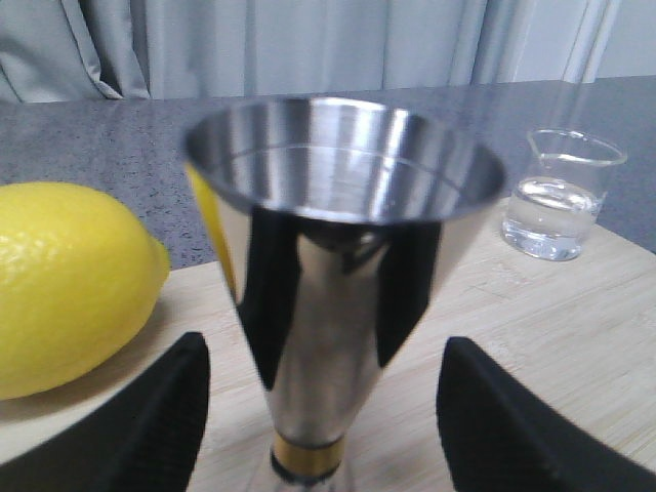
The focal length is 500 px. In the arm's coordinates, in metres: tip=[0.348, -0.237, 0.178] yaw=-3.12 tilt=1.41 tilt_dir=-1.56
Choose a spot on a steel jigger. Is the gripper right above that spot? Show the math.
Steel jigger: pixel (338, 309)
Spot straight below the gripper: (326, 368)
Offset right in the picture ≈ -0.004 m
Offset up in the picture ≈ -0.036 m (measured in the arm's xy plane; from this camera angle, the point appears above the landing spot)
Picture right, in the arm's axes = (cos(yaw), sin(yaw)) = (cos(-3.12), sin(-3.12)) = (-1.000, -0.022)
Picture up, in the arm's axes = (-sin(yaw), cos(yaw)) = (0.022, -1.000)
Move = offset right × picture right + offset up × picture up = -0.004 × (-1.000, -0.022) + (-0.036) × (0.022, -1.000) = (0.003, 0.036) m
Goal = tip + move = (0.348, -0.237) + (0.003, 0.036) = (0.351, -0.201) m
Distance to move = √(0.003² + 0.036²) = 0.036 m
Lined up (within 0.02 m)? 0.036 ≥ 0.02, so no
